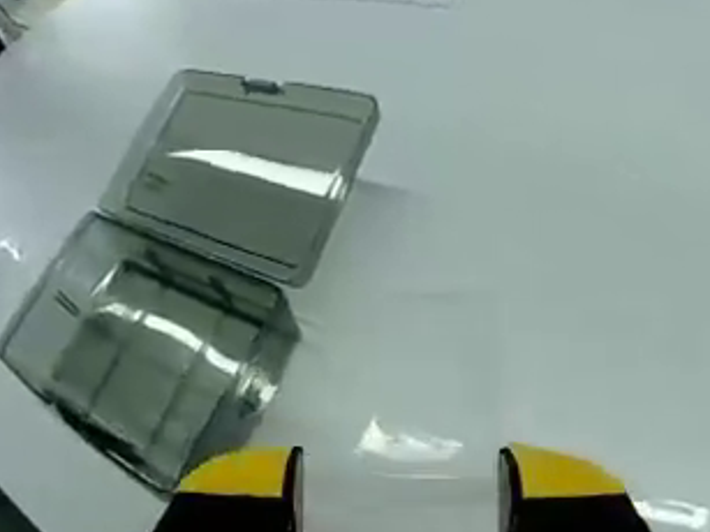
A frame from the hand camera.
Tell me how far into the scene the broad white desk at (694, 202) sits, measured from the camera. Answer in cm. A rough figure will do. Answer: Roughly 28 cm
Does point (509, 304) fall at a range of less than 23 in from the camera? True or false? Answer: True
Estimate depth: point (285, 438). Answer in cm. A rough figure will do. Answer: Roughly 24 cm
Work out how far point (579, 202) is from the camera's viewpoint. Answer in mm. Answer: Roughly 299 mm
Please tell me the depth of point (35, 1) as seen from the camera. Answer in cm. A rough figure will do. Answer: Roughly 311 cm
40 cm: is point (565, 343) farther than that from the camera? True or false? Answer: False
